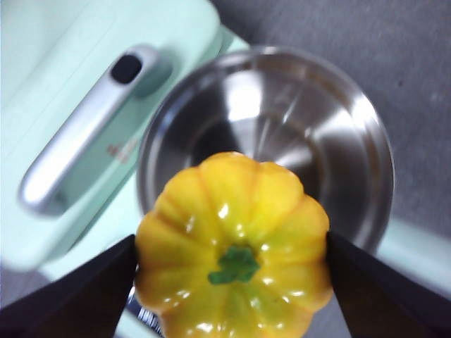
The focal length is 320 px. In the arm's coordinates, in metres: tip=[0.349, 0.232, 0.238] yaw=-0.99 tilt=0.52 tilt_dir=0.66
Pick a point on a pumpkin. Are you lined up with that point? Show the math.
Pumpkin: at (232, 270)
Going straight down, the gripper lands at: (233, 244)
Gap right in the image: about 0.000 m
Gap up in the image: about -0.005 m
Image right, in the arm's axes = (cos(yaw), sin(yaw)) = (cos(-0.99), sin(-0.99)) = (0.549, -0.836)
Image up, in the arm's axes = (-sin(yaw), cos(yaw)) = (0.836, 0.549)
Move = gap right * image right + gap up * image up = 0.000 * (0.549, -0.836) + (-0.005) * (0.836, 0.549) = (-0.004, -0.003) m
New position = tip + move = (0.349, 0.232) + (-0.004, -0.003) = (0.345, 0.229) m
Distance to move = sqrt((-0.004)^2 + (-0.003)^2) = 0.005 m
Lined up (within 0.02 m)? 0.005 < 0.02, so yes
